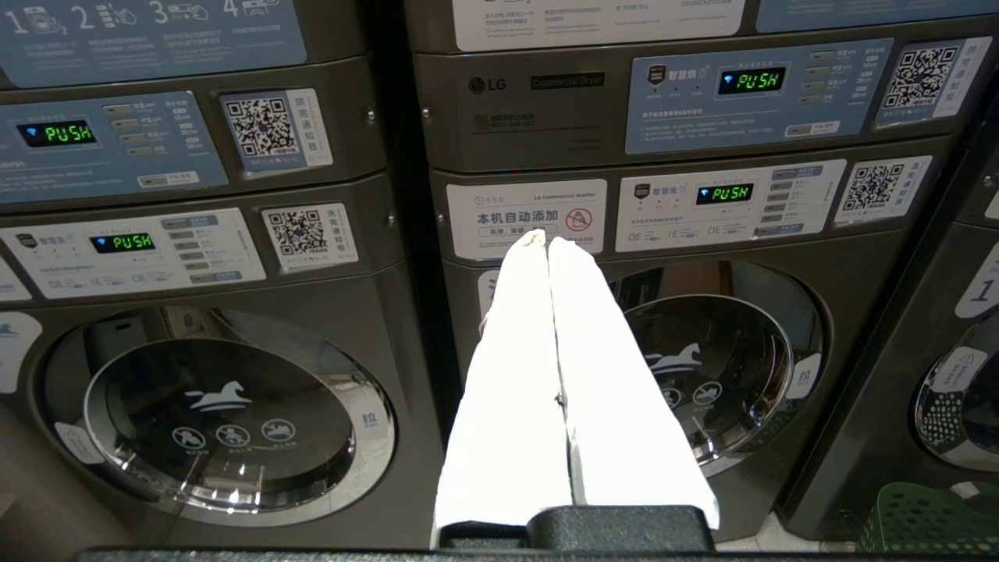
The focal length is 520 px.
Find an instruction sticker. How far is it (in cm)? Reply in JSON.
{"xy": [497, 211], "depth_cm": 63.1}
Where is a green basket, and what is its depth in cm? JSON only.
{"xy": [921, 521], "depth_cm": 101.3}
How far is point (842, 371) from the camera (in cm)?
91.1
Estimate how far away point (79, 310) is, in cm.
67.3
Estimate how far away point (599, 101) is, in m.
0.548
